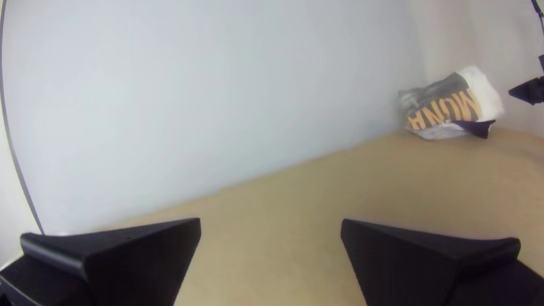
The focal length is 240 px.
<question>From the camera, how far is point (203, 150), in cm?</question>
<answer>I'd say 72.4 cm.</answer>
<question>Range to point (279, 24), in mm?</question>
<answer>Looks like 727 mm.</answer>
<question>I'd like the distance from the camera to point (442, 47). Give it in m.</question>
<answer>It's 1.009 m away.</answer>
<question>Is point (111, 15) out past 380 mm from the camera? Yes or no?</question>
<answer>Yes</answer>
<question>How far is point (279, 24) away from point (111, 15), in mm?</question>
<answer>I'd say 555 mm.</answer>
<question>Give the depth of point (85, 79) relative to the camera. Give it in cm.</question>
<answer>I'd say 55.2 cm.</answer>
